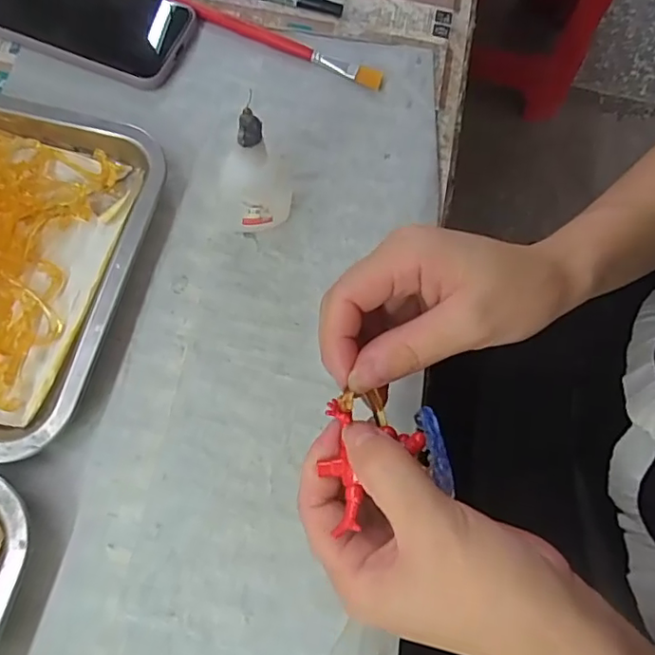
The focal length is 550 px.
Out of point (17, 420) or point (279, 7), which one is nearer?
point (17, 420)

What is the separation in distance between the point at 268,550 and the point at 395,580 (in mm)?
110

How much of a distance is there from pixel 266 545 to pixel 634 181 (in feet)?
0.895

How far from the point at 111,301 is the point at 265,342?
0.091 meters

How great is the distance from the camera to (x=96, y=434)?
0.305 meters

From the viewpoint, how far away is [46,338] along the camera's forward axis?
1.030ft

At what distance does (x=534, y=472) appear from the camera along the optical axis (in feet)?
1.153

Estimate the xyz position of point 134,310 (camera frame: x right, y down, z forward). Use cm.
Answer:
(-11.6, -1.0, 32.7)

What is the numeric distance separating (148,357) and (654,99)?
1.577 metres

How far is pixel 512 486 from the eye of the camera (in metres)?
0.354

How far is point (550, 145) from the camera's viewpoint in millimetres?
1369

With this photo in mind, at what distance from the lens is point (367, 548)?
0.710 ft

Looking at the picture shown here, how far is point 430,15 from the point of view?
41.7cm

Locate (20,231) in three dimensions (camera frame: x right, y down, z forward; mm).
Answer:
(-191, -60, 330)

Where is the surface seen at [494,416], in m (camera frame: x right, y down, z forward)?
(0.103, 0.054, 0.360)

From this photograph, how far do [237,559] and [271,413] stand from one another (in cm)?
7.5

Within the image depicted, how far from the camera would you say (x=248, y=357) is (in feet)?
1.070

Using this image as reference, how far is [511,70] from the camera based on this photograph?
3.963ft

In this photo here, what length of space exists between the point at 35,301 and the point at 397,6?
1.125ft

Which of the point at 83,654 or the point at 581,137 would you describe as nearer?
the point at 83,654

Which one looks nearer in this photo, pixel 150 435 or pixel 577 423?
pixel 150 435

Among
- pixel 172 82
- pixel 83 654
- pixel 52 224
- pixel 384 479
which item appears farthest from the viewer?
pixel 172 82

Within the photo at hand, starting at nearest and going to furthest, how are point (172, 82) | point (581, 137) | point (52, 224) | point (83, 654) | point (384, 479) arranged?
point (384, 479) → point (83, 654) → point (52, 224) → point (172, 82) → point (581, 137)
